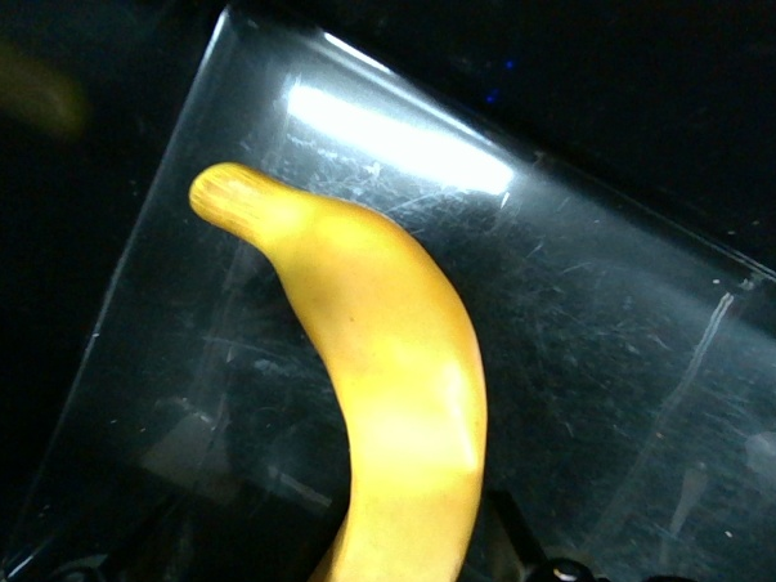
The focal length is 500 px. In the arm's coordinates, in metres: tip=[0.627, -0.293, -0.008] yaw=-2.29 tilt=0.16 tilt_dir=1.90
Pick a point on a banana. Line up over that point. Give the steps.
Banana: pixel (386, 322)
Going straight down, the gripper lands at: (340, 503)
Error right in the image ≈ 0.017 m
Error up in the image ≈ 0.070 m
Image right, in the arm's axes = (cos(yaw), sin(yaw)) = (cos(-2.29), sin(-2.29)) = (-0.659, -0.752)
Image up, in the arm's axes = (-sin(yaw), cos(yaw)) = (0.752, -0.659)
Move = error right × image right + error up × image up = 0.017 × (-0.659, -0.752) + 0.070 × (0.752, -0.659) = (0.041, -0.059) m
Target = tip + move = (0.627, -0.293) + (0.041, -0.059) = (0.668, -0.352) m
Distance to move = √(0.041² + (-0.059)²) = 0.072 m
Lined up to begin with (within 0.02 m)? 0.072 ≥ 0.02, so no
